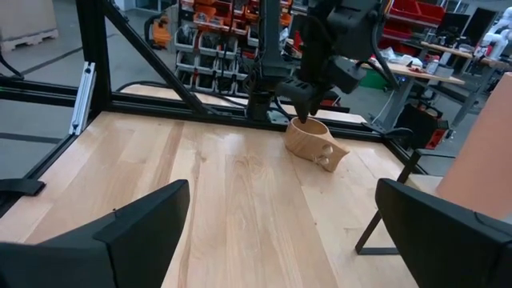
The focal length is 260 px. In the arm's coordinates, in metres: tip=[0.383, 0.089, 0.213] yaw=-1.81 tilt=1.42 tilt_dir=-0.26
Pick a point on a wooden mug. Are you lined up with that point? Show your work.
Wooden mug: pixel (310, 142)
Going straight down, the gripper lands: below the picture
Error right in the picture ≈ 0.127 m
Error up in the picture ≈ 0.387 m
Picture right, in the arm's axes = (cos(yaw), sin(yaw)) = (cos(-1.81), sin(-1.81)) = (-0.237, -0.972)
Picture up, in the arm's axes = (-sin(yaw), cos(yaw)) = (0.972, -0.237)
Move = error right × picture right + error up × picture up = 0.127 × (-0.237, -0.972) + 0.387 × (0.972, -0.237) = (0.346, -0.215) m
Goal = tip + move = (0.383, 0.089) + (0.346, -0.215) = (0.729, -0.126) m
Length of the move = √(0.346² + (-0.215)²) = 0.407 m
Lined up (within 0.02 m)? 0.407 ≥ 0.02, so no
